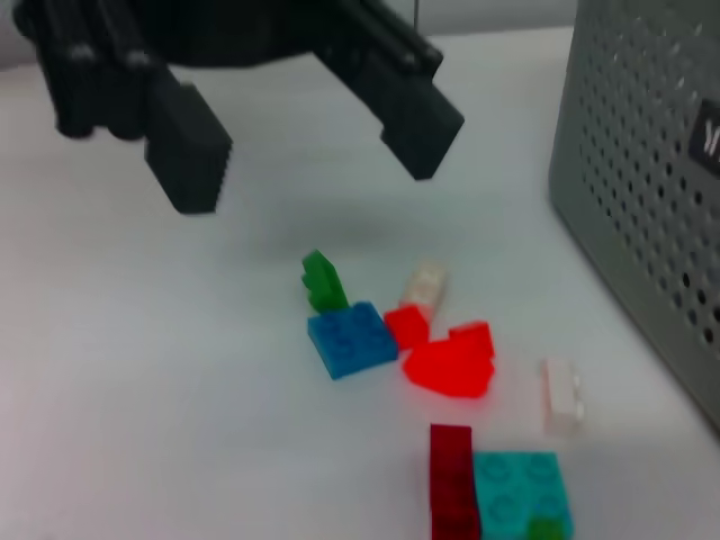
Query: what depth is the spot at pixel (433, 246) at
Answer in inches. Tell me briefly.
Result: Relative to the camera, the spot at pixel (433, 246) sits at a depth of 14.3 inches.
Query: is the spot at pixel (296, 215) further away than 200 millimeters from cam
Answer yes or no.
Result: yes
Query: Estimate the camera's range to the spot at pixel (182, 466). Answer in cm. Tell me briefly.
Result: The camera is separated from the spot at pixel (182, 466) by 26.1 centimeters.
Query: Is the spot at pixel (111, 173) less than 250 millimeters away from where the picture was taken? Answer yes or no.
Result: no
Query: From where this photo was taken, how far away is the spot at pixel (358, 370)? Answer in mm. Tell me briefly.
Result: The depth of the spot at pixel (358, 370) is 295 millimeters.
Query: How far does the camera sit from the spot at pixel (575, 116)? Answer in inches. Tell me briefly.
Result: The estimated depth of the spot at pixel (575, 116) from the camera is 13.5 inches.
